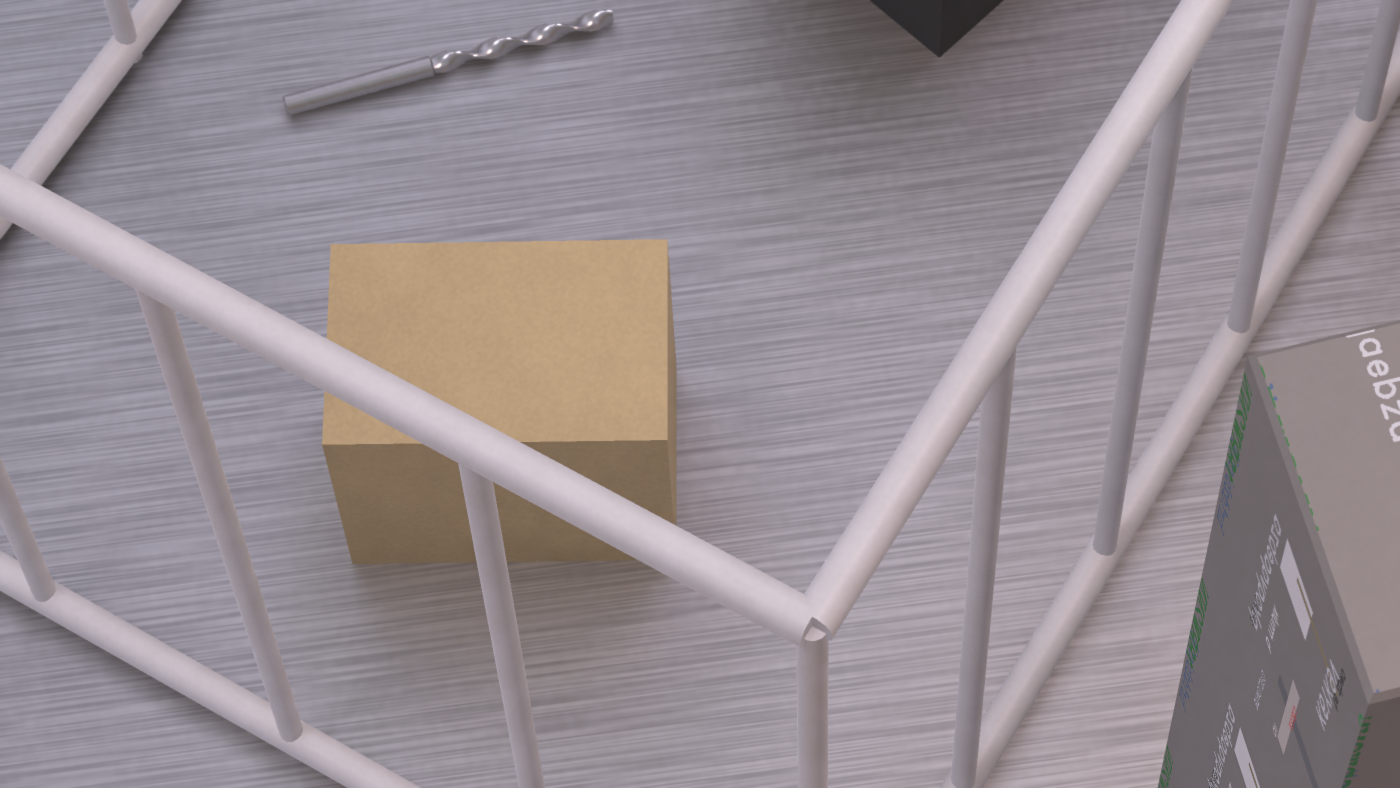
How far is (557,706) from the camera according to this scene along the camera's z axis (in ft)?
2.078

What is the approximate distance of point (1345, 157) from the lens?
0.666 meters

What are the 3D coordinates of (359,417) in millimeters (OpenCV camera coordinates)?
(-51, 4, 608)

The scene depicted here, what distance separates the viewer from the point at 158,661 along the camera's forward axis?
24.87 inches

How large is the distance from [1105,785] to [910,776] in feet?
0.098

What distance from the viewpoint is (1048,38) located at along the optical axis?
0.685 m

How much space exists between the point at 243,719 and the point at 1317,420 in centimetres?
22.8

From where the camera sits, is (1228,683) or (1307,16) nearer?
(1228,683)

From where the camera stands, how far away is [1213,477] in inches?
25.51

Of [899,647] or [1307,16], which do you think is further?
[899,647]

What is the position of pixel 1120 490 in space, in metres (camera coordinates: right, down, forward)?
(0.064, 0.015, 0.614)

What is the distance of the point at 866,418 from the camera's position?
65.4 cm

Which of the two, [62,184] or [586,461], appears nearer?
[586,461]

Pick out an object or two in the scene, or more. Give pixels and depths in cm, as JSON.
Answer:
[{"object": "block", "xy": [514, 368], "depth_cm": 61.1}]

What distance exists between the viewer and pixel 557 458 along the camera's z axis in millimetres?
610

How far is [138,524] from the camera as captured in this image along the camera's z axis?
2.130ft

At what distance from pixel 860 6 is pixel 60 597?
0.554 feet

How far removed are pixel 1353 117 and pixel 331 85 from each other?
170 mm
